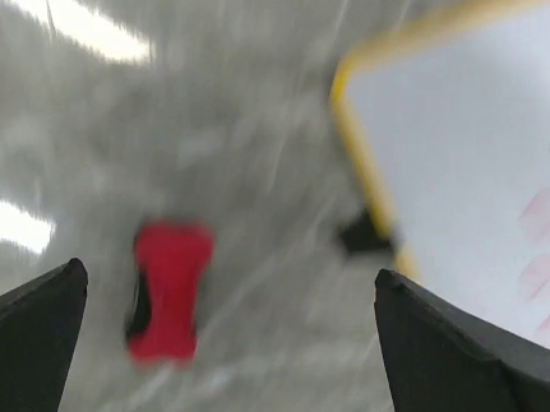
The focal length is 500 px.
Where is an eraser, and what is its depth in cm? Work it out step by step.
Position in the image: (169, 294)
Opposite edges: (163, 360), (176, 221)
Span in the image = sqrt((176 - 163)^2 + (360 - 221)^2) = 140 px
Real span: about 7.3 cm
Distance from the camera = focal length * real span / span in the image = 500 * 7.3 / 140 = 26.1 cm
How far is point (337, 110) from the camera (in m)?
0.273
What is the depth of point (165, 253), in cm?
24.7
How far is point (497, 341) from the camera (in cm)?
8.9
